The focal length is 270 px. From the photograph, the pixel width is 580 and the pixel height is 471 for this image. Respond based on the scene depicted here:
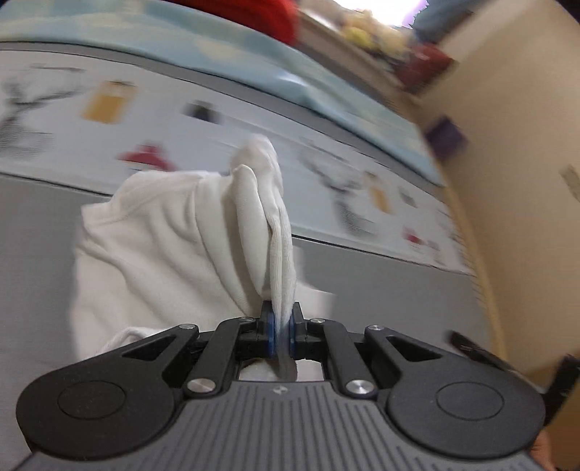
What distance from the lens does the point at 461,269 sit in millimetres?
788

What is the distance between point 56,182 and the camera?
23.9 centimetres

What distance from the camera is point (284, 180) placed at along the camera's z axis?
0.471 meters

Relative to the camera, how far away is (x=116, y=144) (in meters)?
0.312

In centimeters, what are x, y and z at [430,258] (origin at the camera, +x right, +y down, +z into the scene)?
(40.2, 4.4, 66.7)

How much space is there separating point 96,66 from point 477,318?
1.219 m

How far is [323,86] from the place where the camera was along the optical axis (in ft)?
2.455

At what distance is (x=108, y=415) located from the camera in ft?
0.140

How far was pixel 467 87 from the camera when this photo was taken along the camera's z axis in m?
1.187

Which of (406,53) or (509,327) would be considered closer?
(509,327)

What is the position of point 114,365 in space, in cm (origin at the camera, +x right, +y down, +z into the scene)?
(-4.8, 3.5, 6.1)

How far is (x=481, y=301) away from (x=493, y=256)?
1.528 ft

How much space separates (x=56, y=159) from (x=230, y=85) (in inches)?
16.42

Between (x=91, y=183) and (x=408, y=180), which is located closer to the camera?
(x=91, y=183)

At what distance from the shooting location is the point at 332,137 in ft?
2.176

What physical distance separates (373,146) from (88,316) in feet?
2.810

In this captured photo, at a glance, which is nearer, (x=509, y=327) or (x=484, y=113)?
(x=509, y=327)

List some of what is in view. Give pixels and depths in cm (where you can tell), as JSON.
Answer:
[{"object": "small white garment", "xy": [163, 246]}, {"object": "grey bed sheet", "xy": [381, 290], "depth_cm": 47.6}]
